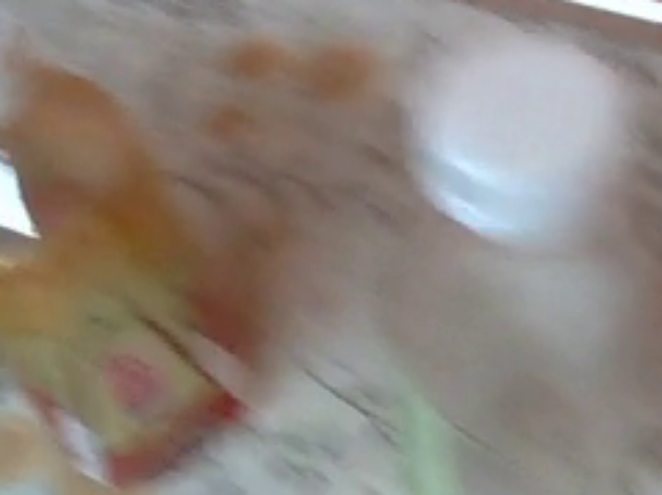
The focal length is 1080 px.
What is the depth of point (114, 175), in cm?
28.0
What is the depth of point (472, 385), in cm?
25.0
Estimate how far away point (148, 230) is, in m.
0.296
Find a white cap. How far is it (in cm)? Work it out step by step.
Pixel: (522, 120)
Endpoints: (422, 87), (610, 181)
Apparent size = sqrt((610 - 422)**2 + (181 - 87)**2) = 210 px
Physical size ~ 4.0 cm
Depth = focal length * physical size / apparent size = 1080 * 4.0 / 210 = 20.6 cm
